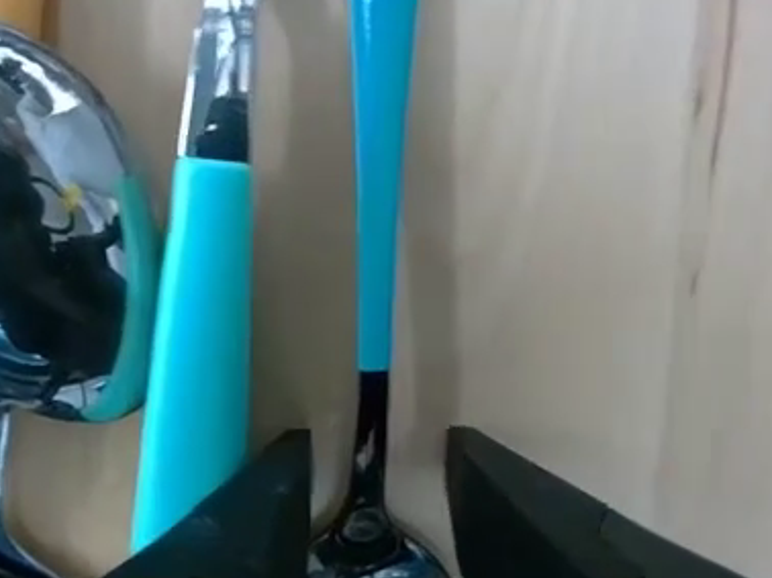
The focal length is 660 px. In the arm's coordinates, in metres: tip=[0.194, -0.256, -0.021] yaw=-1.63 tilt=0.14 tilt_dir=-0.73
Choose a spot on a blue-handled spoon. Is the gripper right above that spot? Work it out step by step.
Blue-handled spoon: at (376, 215)
Where the gripper would land: (384, 459)
Offset right in the picture ≈ -0.004 m
Offset up in the picture ≈ 0.040 m
Picture right, in the arm's axes = (cos(yaw), sin(yaw)) = (cos(-1.63), sin(-1.63)) = (-0.059, -0.998)
Picture up, in the arm's axes = (-sin(yaw), cos(yaw)) = (0.998, -0.059)
Move = offset right · picture right + offset up · picture up = -0.004 · (-0.059, -0.998) + 0.040 · (0.998, -0.059) = (0.040, 0.002) m
New position = tip + move = (0.194, -0.256) + (0.040, 0.002) = (0.234, -0.254) m
Length of the move = √(0.040² + 0.002²) = 0.040 m
Lined up (within 0.02 m)? 0.040 ≥ 0.02, so no
